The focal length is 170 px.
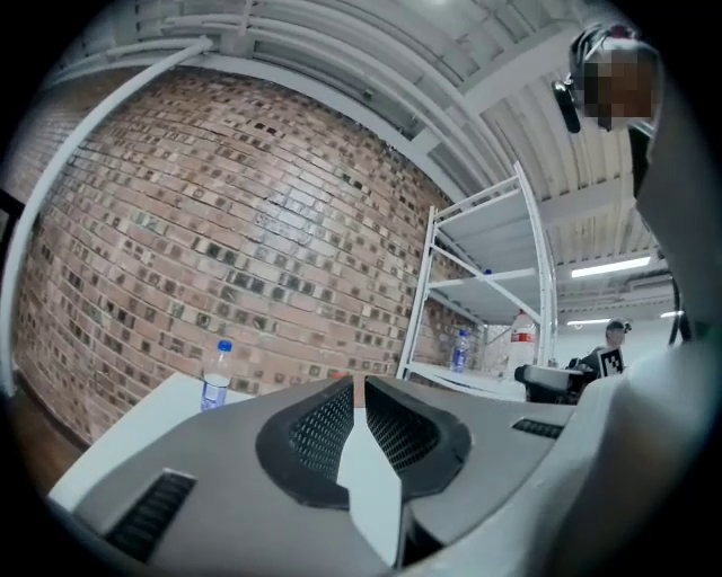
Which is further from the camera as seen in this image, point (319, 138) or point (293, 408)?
point (319, 138)

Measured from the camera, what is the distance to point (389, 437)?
71 millimetres

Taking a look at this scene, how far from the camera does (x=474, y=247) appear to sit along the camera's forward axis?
1.086m

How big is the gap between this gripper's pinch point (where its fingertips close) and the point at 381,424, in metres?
0.038

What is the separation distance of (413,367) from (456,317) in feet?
2.014

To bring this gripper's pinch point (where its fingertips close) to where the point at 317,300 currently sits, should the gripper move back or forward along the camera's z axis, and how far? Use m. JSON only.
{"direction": "forward", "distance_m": 0.557}

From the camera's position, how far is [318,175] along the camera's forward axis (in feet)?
2.357

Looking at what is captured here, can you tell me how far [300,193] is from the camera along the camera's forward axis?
67.0cm

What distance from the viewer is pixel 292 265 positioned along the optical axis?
0.631 metres

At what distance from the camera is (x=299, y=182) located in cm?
67.1

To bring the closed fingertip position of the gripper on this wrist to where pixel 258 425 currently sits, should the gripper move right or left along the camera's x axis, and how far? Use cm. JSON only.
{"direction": "left", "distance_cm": 4.7}

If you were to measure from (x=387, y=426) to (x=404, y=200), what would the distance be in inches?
44.66

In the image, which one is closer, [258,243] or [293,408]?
[293,408]

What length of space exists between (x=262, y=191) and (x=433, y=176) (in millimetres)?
1297

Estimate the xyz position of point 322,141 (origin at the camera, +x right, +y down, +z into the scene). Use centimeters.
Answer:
(-21.6, -79.3, 74.3)

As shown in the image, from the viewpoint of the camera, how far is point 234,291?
51.7 centimetres

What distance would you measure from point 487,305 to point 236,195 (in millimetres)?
1406

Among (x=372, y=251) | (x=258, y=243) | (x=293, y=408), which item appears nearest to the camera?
(x=293, y=408)

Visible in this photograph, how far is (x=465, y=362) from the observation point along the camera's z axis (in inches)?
28.33

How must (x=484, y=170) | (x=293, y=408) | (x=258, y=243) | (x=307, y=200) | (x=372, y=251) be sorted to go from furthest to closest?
(x=484, y=170) > (x=372, y=251) > (x=307, y=200) > (x=258, y=243) > (x=293, y=408)

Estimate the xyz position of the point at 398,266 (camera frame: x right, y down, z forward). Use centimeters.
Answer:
(19.7, -11.1, 89.7)

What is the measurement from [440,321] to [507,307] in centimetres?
41.4

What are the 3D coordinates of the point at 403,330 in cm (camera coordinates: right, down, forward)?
(21.8, 23.1, 86.9)

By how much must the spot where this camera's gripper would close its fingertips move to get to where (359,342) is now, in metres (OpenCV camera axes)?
(-0.020, 0.193, 0.629)

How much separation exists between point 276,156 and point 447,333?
55.57 inches

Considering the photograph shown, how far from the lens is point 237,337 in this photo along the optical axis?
504 mm
